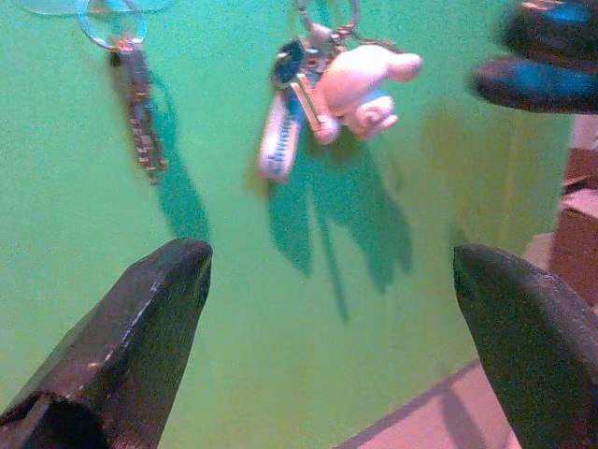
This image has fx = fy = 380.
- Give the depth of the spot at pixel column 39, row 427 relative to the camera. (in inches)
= 2
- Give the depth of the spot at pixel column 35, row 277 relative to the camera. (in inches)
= 6
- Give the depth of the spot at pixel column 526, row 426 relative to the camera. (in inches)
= 3
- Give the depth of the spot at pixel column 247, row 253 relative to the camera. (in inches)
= 8
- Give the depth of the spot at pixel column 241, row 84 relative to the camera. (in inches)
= 7
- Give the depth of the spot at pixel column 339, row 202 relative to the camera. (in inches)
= 9
